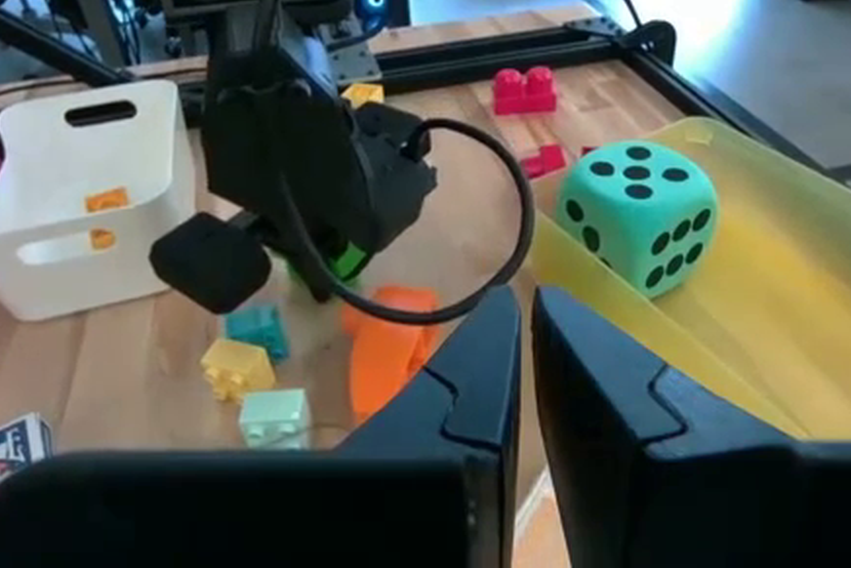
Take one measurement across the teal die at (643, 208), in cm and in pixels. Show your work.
True span ≈ 10.3 cm
Opposite edges: (582, 160), (702, 254)
Span in the image = √((702 - 582)² + (254 - 160)²) = 152 px
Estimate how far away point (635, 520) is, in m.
0.064
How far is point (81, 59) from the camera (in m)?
0.587
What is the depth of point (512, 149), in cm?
59.7
